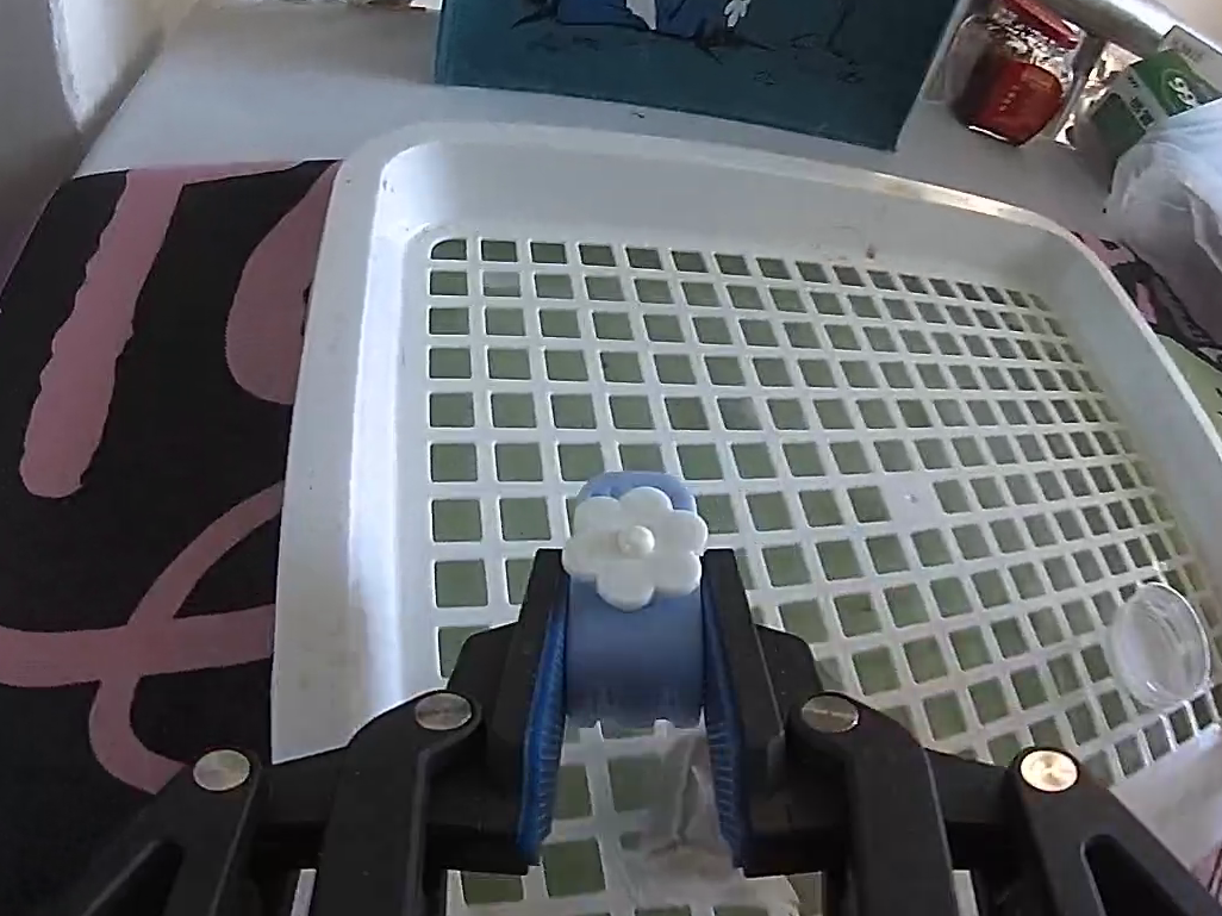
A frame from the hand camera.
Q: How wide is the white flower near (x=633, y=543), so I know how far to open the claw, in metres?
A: 0.019
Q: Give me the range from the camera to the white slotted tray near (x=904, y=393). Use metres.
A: 0.228
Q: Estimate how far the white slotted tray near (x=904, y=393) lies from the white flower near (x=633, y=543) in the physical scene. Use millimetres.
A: 155
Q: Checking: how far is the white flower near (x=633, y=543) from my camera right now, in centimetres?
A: 10.3
